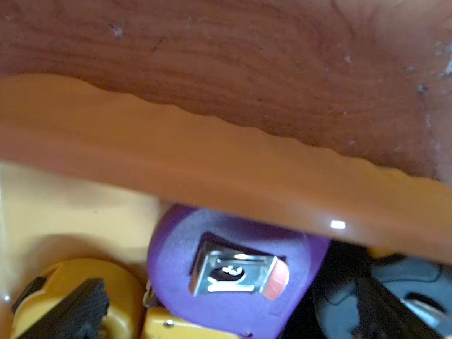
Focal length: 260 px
claw alignment to the purple tape measure located at (217, 259) (m): left 0.003 / up 0.018
